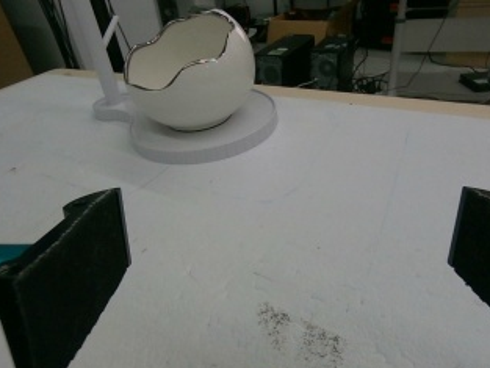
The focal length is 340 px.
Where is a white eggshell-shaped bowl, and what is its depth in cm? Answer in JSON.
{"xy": [190, 68], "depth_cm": 29.1}
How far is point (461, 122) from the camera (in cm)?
34.0
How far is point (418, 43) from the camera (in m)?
1.74
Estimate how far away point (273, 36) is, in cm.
257.3
